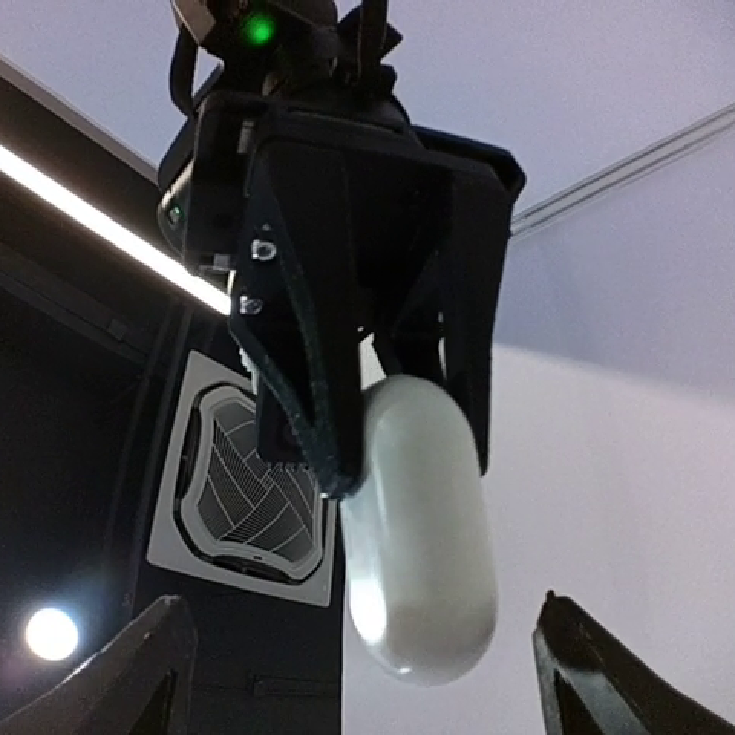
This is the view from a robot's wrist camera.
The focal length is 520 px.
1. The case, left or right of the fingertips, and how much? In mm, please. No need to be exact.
Right: 11 mm.
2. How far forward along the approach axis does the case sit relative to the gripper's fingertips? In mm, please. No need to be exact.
9 mm.
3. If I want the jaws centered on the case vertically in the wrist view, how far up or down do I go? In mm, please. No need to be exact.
Up: 22 mm.
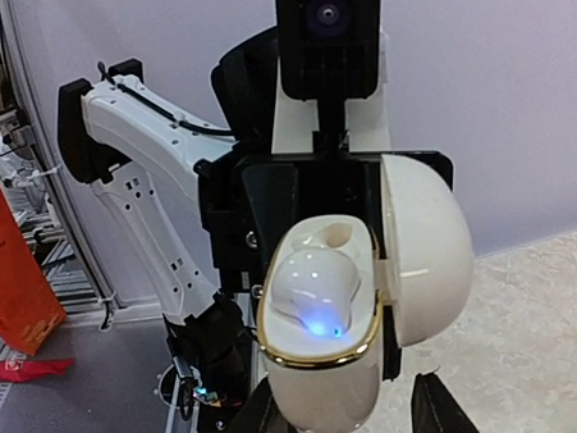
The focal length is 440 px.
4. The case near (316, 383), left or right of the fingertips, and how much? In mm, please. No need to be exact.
Left: 6 mm.
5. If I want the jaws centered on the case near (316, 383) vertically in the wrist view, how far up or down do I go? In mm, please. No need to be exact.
Up: 27 mm.
